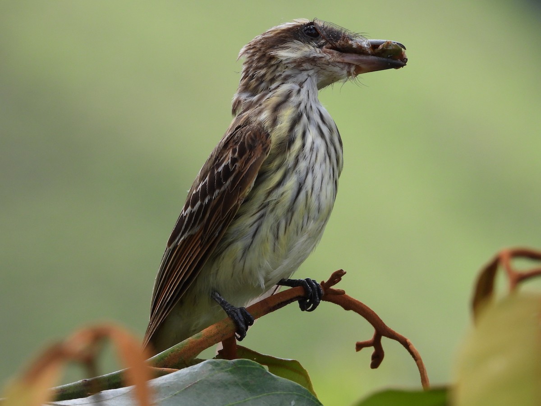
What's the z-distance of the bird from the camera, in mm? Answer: 307 mm
